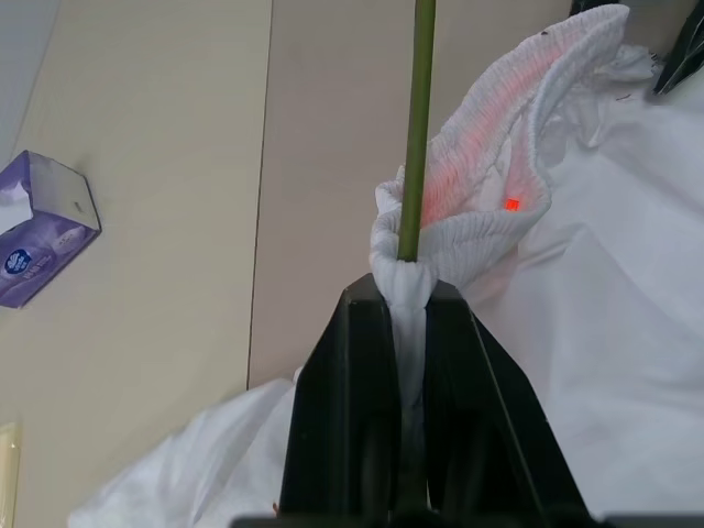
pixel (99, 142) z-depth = 45.4cm
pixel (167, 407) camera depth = 29.0cm
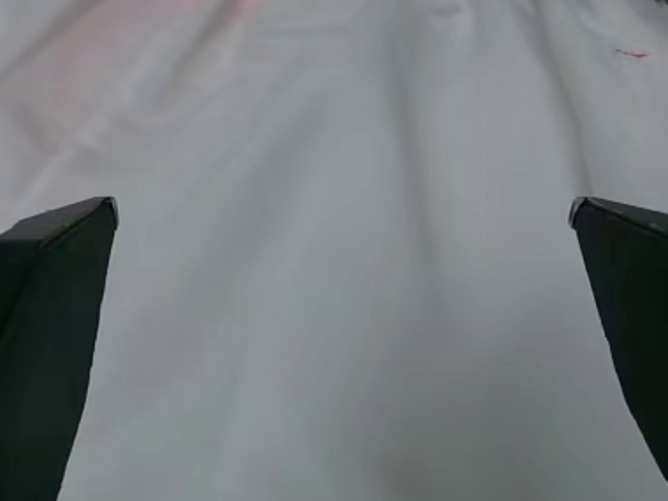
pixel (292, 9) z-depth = 23.7cm
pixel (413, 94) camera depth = 21.8cm
